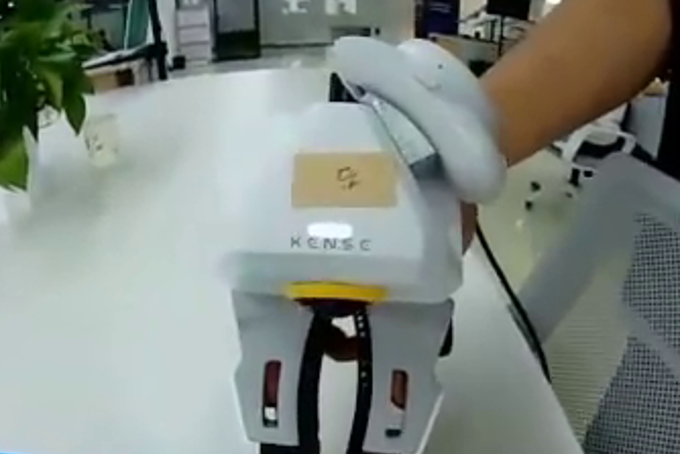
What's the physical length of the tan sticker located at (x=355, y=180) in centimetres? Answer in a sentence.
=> Taking its longest dimension, the tan sticker located at (x=355, y=180) measures about 2.5 cm.
